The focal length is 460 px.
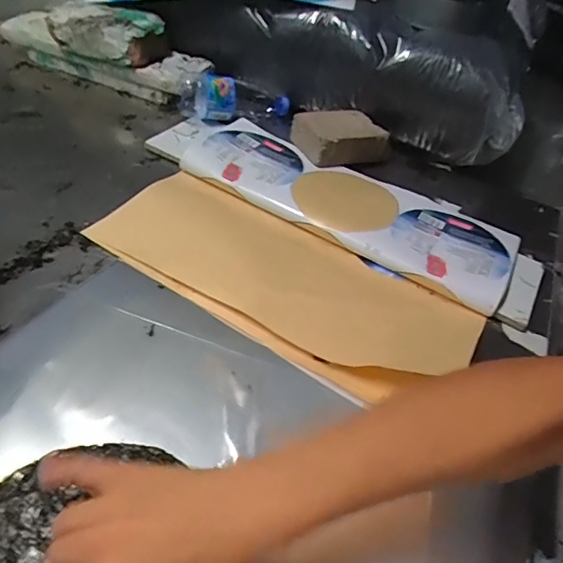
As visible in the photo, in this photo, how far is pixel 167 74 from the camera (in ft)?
2.778

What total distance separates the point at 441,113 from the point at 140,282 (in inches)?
24.70

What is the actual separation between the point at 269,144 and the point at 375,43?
0.973ft

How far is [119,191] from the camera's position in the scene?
0.679 metres

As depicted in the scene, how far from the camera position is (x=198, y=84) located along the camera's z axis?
0.790 m

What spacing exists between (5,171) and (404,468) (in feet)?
2.201

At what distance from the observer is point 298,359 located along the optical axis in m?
0.489

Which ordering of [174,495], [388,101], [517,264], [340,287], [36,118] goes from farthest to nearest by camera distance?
1. [388,101]
2. [36,118]
3. [517,264]
4. [340,287]
5. [174,495]

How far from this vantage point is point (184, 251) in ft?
1.901

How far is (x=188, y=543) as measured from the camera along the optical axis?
9.97 inches

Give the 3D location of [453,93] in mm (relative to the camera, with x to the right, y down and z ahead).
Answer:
(291, -319, 784)

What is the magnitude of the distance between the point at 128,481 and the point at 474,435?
0.210 meters

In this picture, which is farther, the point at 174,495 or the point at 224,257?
the point at 224,257

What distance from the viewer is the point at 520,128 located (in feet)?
2.802

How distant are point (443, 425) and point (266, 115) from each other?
2.390ft

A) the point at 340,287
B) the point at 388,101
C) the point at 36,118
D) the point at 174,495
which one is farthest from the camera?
the point at 388,101

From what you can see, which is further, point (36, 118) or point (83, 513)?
point (36, 118)

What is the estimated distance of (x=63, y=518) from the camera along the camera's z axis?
28.3 cm

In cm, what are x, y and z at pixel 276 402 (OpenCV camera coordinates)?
(-0.5, 11.3, 43.5)

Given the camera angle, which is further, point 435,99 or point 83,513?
point 435,99

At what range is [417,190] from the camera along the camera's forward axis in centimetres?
73.9

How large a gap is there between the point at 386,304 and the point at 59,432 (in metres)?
0.379

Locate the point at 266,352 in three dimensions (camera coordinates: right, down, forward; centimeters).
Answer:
(-1.6, 7.6, 49.5)
